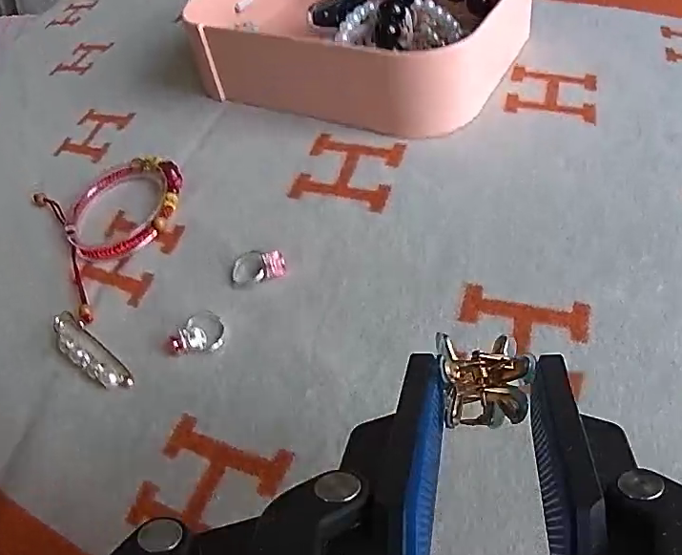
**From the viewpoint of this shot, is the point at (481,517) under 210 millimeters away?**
Yes

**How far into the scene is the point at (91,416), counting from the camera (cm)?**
The depth is 21.1 centimeters.

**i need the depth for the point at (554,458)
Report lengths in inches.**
It's roughly 3.2 inches from the lens.

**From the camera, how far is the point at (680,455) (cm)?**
It's roughly 15.7 centimeters from the lens.

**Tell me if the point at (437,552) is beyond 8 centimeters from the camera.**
Yes

